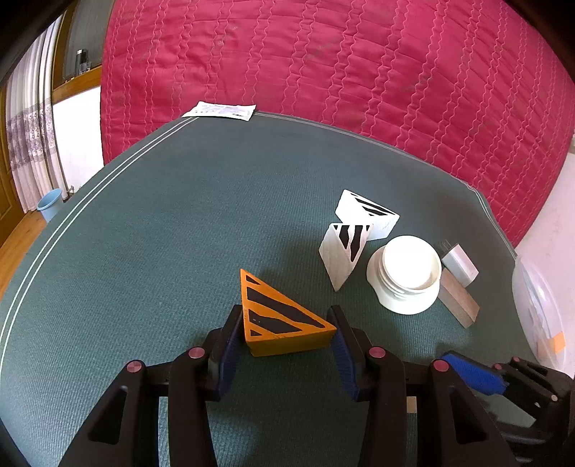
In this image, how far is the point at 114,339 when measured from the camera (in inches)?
3.93

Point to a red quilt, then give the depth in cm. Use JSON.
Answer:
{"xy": [323, 65], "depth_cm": 36.6}

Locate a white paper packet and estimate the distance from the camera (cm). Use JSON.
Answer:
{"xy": [220, 109], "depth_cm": 40.2}

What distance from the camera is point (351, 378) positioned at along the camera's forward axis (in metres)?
0.070

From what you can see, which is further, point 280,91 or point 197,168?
point 280,91

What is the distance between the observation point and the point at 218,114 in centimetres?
37.9

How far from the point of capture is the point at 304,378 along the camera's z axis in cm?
11.4

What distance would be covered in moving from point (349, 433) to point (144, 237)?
0.672 feet

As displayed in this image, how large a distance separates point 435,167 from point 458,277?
1.430 ft

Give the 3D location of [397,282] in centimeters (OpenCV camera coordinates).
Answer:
(7.6, 2.2, 14.2)

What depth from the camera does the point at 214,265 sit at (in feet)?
0.505

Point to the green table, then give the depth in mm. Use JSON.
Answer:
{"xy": [180, 222], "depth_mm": 175}

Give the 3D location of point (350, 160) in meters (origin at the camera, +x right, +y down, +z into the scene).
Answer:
(0.100, -0.150, 0.331)

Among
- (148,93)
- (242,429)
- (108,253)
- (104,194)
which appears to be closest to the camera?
(242,429)

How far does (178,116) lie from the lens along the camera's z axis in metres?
0.464

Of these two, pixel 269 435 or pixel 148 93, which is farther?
pixel 148 93

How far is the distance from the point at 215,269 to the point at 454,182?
57.5 centimetres

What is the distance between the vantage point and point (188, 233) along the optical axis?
0.556 feet

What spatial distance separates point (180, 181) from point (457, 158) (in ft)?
2.184

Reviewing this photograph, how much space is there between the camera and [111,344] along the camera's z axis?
97mm

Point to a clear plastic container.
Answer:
(538, 309)
